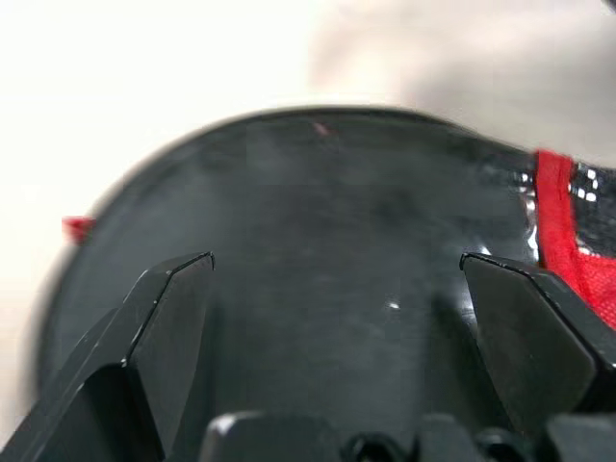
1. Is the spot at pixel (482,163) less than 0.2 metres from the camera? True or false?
True
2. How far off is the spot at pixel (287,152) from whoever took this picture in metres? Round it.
0.14
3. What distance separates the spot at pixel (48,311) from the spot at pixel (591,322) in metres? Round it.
0.14
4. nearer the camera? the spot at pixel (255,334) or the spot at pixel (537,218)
spot at pixel (255,334)
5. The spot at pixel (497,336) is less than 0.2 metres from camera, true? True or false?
True
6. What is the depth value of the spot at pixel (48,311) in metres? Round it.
0.12
